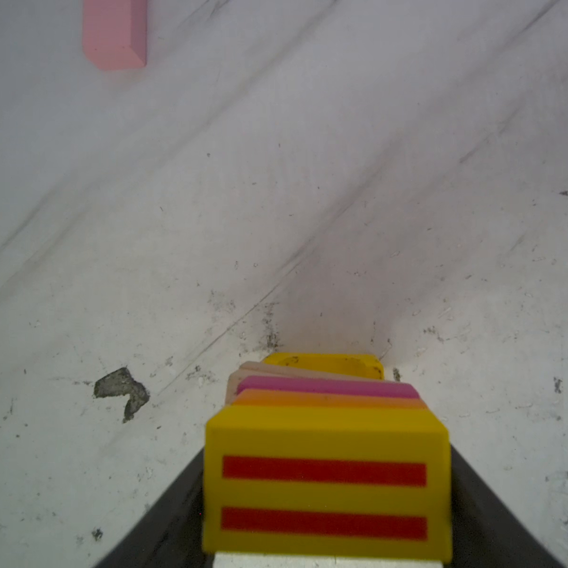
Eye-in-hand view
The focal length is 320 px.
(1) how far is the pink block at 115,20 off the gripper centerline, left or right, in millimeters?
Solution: 115 millimeters left
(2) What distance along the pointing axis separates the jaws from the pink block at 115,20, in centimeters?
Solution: 16.2 centimeters
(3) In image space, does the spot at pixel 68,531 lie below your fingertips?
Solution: yes
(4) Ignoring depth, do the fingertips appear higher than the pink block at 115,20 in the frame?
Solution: no
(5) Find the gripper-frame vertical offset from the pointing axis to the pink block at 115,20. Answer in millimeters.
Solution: 127 millimeters up
